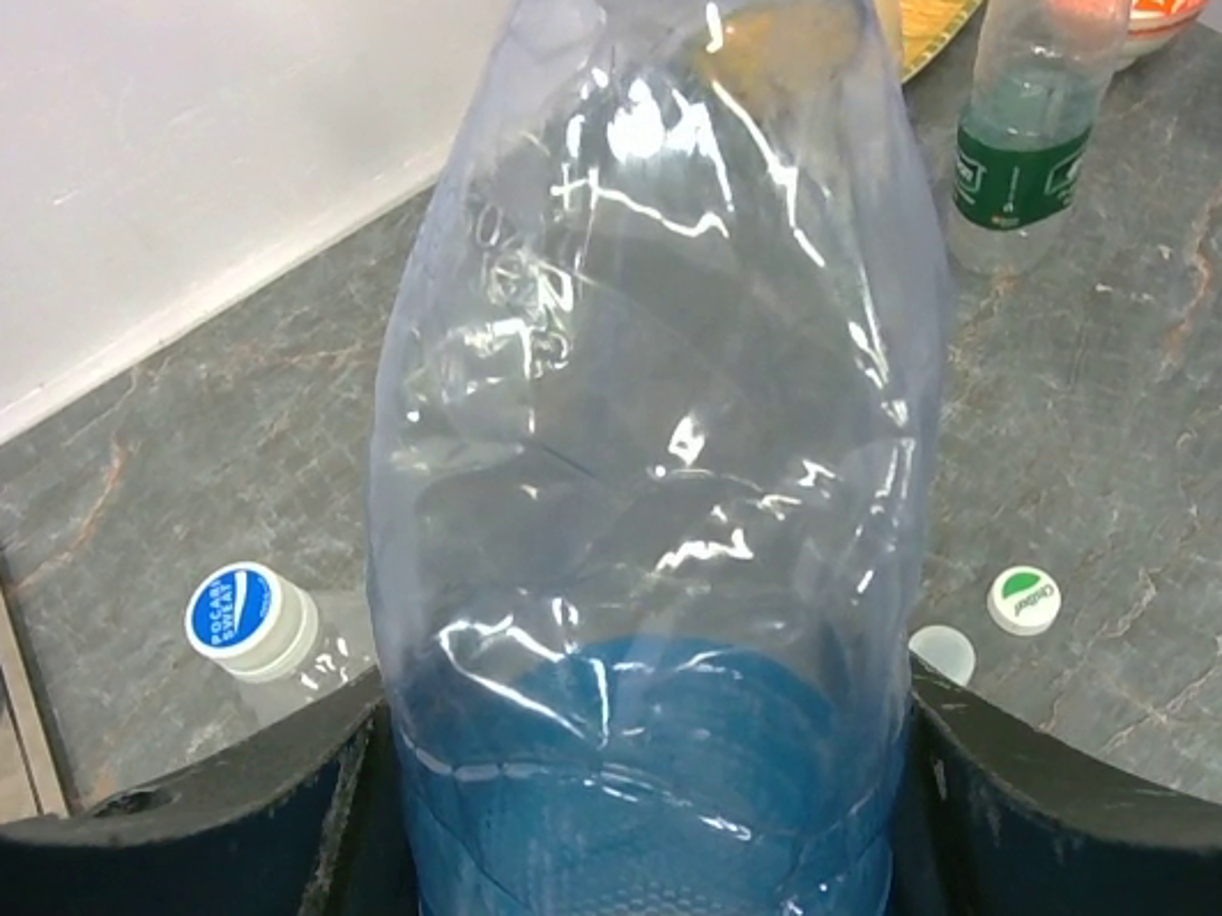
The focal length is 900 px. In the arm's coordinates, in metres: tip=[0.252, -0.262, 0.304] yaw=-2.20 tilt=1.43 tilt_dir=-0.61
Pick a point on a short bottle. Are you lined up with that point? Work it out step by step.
Short bottle: at (291, 643)
Spot straight below the gripper: (753, 901)
Gap right in the picture ≈ -0.121 m
Gap up in the picture ≈ 0.044 m
Picture right, in the arm's axes = (cos(yaw), sin(yaw)) = (cos(-2.20), sin(-2.20)) = (-0.589, -0.808)
Picture up, in the arm's axes = (-sin(yaw), cos(yaw)) = (0.808, -0.589)
Move = gap right × picture right + gap up × picture up = -0.121 × (-0.589, -0.808) + 0.044 × (0.808, -0.589) = (0.107, 0.072) m
New position = tip + move = (0.252, -0.262) + (0.107, 0.072) = (0.359, -0.190) m
Length of the move = √(0.107² + 0.072²) = 0.129 m
Lined up (within 0.02 m)? 0.129 ≥ 0.02, so no
